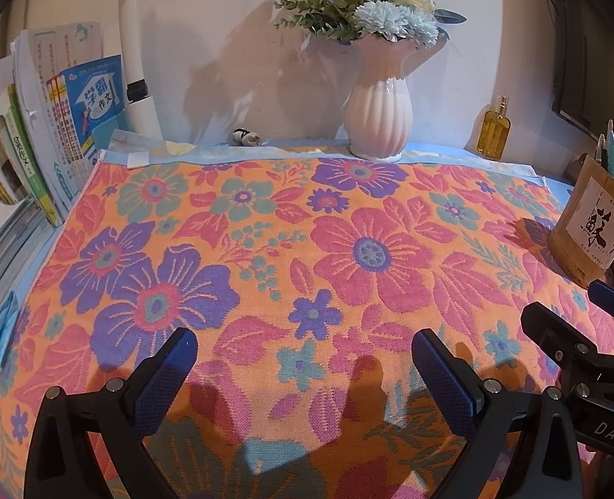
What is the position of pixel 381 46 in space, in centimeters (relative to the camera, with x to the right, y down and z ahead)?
(8.6, -23.2, 21.9)

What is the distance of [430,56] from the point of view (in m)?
0.305

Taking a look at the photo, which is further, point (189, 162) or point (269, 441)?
point (189, 162)

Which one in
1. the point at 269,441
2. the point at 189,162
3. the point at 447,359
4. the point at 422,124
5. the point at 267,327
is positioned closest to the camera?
the point at 447,359

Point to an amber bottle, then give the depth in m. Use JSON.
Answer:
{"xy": [492, 133], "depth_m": 0.366}

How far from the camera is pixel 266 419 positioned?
0.356 feet

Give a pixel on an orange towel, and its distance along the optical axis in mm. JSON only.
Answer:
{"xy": [305, 244], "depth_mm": 203}

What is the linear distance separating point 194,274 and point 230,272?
0.093 ft

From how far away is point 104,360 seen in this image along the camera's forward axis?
0.391 ft

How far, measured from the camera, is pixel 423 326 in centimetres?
14.8

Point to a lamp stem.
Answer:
(137, 59)

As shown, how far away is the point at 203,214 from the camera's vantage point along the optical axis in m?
0.230

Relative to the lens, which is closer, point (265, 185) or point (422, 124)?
point (265, 185)

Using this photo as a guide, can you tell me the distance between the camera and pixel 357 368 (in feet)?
0.427

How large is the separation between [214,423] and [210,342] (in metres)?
0.050

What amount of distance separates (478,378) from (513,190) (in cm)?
36.4

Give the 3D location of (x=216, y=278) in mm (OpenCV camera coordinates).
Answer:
(-64, 20, 174)

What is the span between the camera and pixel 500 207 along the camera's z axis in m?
0.256

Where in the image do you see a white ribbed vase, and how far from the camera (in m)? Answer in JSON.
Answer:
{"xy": [379, 114], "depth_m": 0.275}

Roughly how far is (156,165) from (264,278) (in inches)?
9.58

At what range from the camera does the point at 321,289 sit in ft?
0.561
